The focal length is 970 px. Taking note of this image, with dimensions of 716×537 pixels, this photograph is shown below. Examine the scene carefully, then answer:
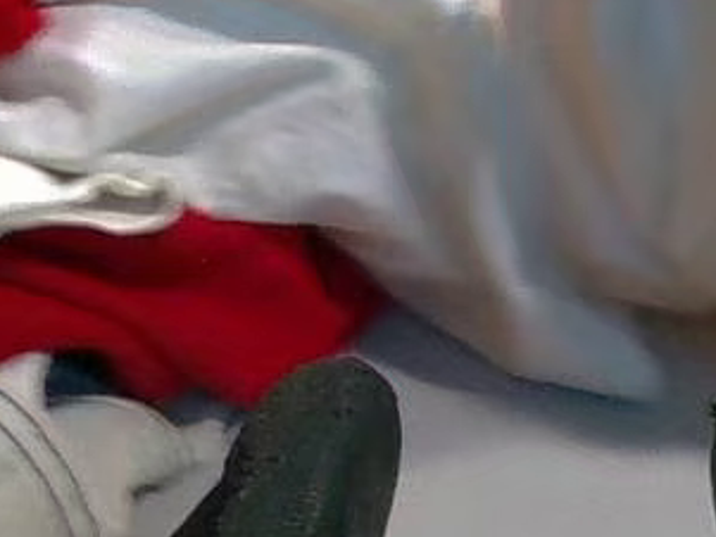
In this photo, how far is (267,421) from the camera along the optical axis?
0.264 ft

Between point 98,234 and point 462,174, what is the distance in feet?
0.302

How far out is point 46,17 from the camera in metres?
0.279

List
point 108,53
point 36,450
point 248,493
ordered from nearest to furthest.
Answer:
1. point 248,493
2. point 36,450
3. point 108,53

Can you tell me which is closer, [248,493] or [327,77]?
[248,493]

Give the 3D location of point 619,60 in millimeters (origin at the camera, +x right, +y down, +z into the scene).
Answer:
(60, -48, 219)

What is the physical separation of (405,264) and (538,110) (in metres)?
0.064

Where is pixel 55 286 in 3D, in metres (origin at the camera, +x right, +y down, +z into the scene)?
(-0.071, 0.005, 0.239)

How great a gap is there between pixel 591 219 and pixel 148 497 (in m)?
0.137

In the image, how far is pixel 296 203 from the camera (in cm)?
27.0

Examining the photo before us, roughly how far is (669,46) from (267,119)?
4.38 inches

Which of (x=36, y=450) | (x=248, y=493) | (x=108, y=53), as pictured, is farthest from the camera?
(x=108, y=53)

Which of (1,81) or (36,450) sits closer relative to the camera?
(36,450)

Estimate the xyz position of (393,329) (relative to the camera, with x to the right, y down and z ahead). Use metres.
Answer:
(0.012, 0.020, 0.306)

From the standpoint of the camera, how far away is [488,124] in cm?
25.2

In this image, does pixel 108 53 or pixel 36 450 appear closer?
pixel 36 450

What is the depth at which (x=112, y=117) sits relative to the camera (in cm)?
26.3

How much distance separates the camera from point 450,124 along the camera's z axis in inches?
9.94

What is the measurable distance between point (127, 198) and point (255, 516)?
19.3 centimetres

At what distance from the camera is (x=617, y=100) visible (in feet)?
0.741

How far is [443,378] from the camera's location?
28.6cm

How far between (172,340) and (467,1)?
0.116 metres

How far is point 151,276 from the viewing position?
253 mm
